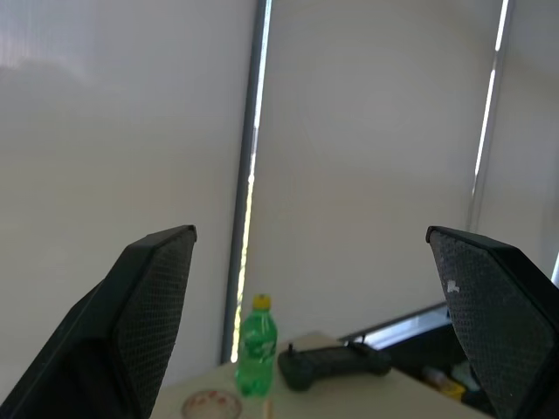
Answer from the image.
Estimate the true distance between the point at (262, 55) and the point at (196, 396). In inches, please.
It's about 26.3 in.

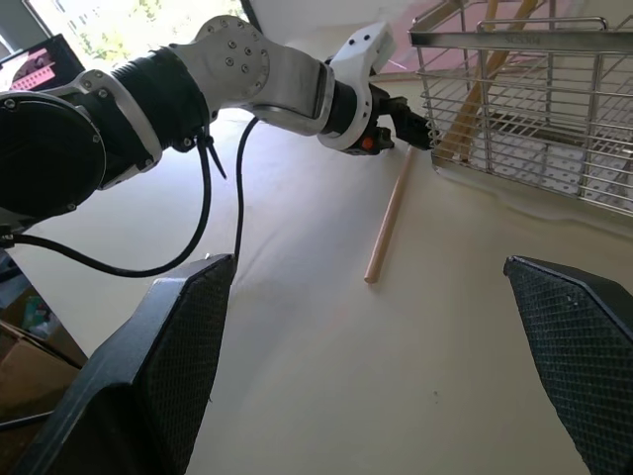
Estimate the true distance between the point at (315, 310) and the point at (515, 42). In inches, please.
It's about 8.9 in.

